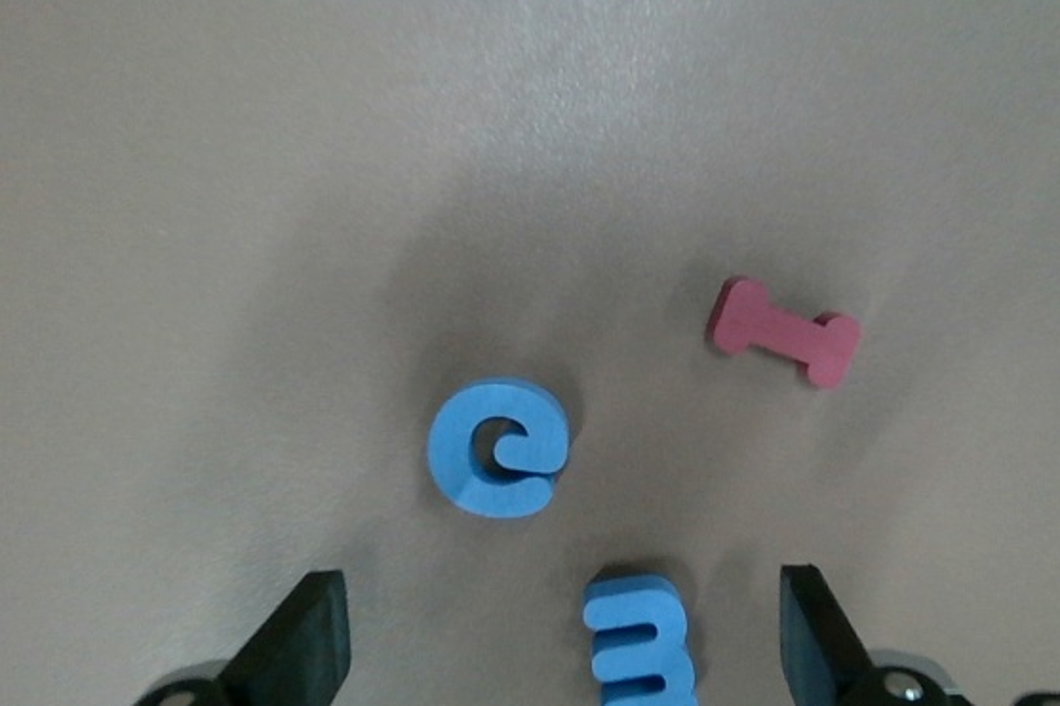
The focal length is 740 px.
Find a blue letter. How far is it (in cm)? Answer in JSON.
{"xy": [530, 455], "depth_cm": 16.9}
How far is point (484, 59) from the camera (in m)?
0.161
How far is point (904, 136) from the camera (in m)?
0.170
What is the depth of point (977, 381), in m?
0.181
